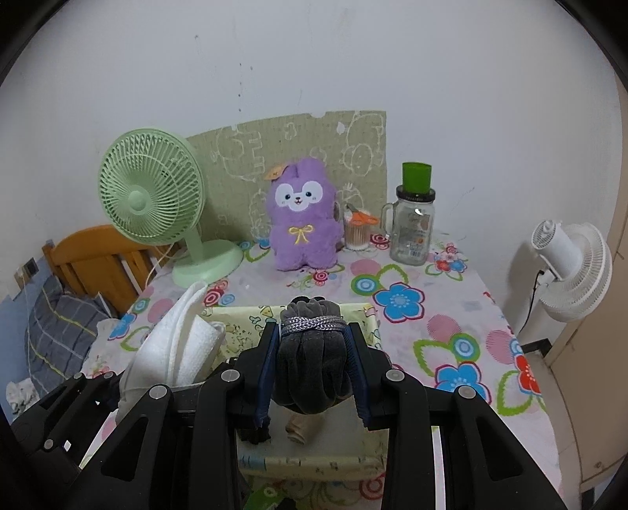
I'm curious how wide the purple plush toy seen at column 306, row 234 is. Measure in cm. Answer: 11.9 cm
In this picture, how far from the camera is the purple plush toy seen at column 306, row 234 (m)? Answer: 0.426 m
